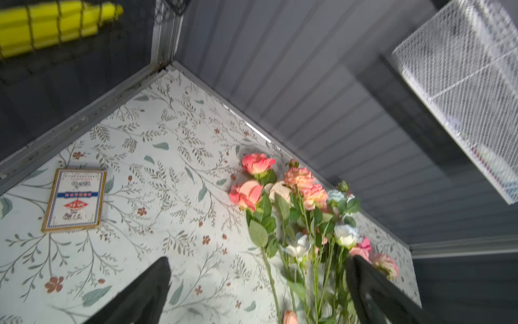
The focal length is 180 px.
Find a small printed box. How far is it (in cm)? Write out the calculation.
Pixel: (74, 207)
Edge pixels: (70, 230), (78, 169)
Size in pixels = √((78 − 70)² + (230 − 169)²) = 62 px
True size ≈ 8.7 cm
Distance from the camera = focal length × true size ÷ size in pixels = 180 × 8.7 ÷ 62 = 25.3 cm
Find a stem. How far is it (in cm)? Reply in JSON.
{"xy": [272, 282], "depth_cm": 39.8}
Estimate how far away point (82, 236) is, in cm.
27.5
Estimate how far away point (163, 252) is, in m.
0.320
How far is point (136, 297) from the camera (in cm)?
6.8
